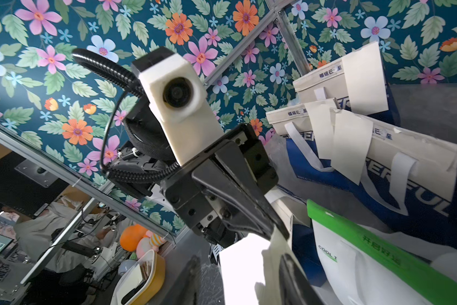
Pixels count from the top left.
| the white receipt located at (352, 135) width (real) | 6.5 centimeters |
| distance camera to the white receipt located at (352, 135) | 32.8 centimeters |
